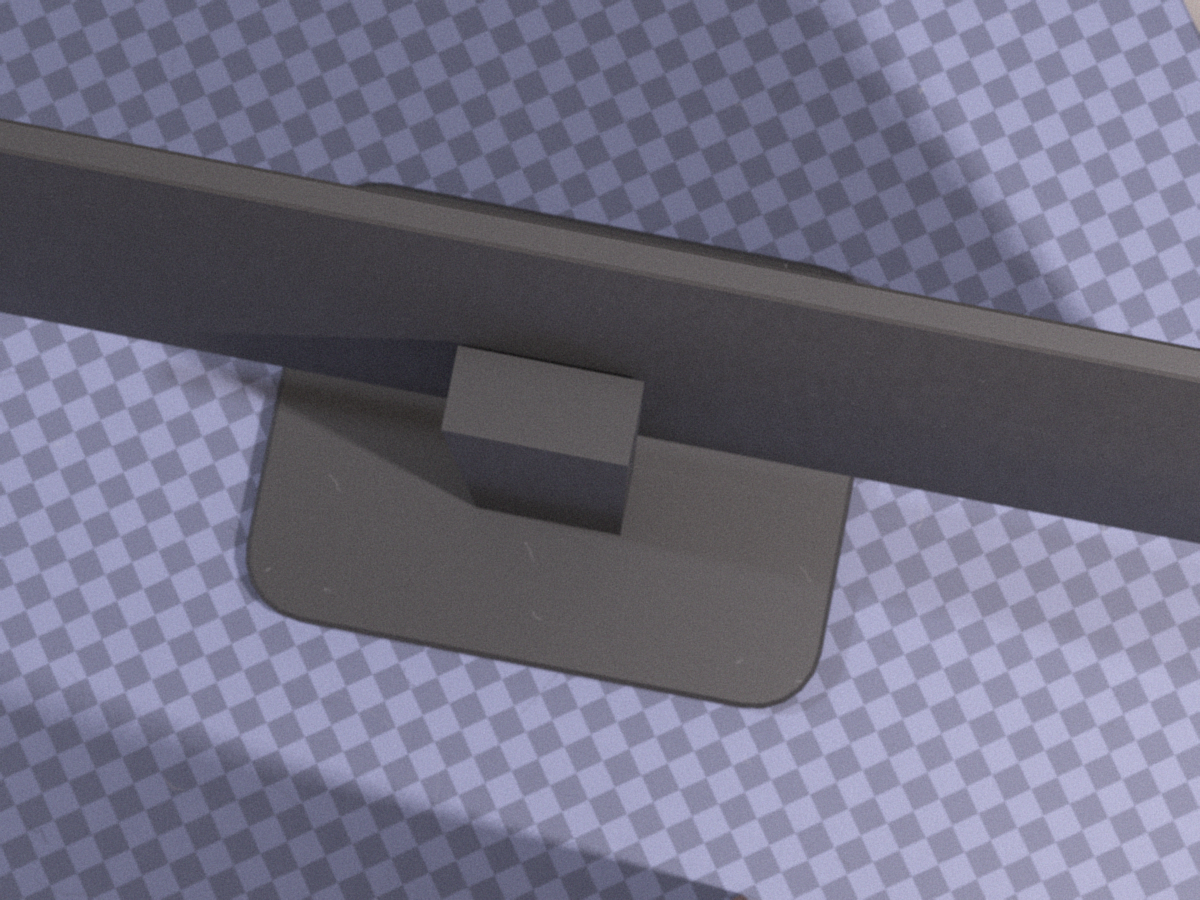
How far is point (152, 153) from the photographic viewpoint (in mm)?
725

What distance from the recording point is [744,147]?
1.19 metres

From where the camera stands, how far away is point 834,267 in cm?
118.9

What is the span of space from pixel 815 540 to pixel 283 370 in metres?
0.21

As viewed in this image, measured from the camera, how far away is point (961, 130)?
1.20 m

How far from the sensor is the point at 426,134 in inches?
47.02

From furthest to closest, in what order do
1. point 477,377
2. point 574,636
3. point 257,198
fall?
point 574,636
point 477,377
point 257,198

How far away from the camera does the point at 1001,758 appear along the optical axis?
1.17 metres

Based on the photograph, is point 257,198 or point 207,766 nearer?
point 257,198

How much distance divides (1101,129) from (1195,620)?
0.19 meters

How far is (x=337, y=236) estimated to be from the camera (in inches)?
29.64

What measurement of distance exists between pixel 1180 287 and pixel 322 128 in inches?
13.14

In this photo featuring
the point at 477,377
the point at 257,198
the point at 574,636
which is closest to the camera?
the point at 257,198

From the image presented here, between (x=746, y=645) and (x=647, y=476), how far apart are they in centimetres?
7.3

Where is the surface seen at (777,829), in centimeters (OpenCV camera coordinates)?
(6.7, 14.2, 116.7)

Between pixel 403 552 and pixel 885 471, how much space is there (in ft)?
0.73

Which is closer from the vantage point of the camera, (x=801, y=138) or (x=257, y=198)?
(x=257, y=198)

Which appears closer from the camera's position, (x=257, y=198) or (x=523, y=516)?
(x=257, y=198)

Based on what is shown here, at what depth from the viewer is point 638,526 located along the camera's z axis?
1.17 meters

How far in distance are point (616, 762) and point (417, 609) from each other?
9.4 cm

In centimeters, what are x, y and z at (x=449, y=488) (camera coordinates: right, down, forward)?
(-5.7, 1.4, 117.0)

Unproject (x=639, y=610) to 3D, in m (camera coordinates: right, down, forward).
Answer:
(0.015, 0.060, 1.166)

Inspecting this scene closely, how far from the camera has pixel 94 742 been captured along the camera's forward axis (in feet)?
3.84
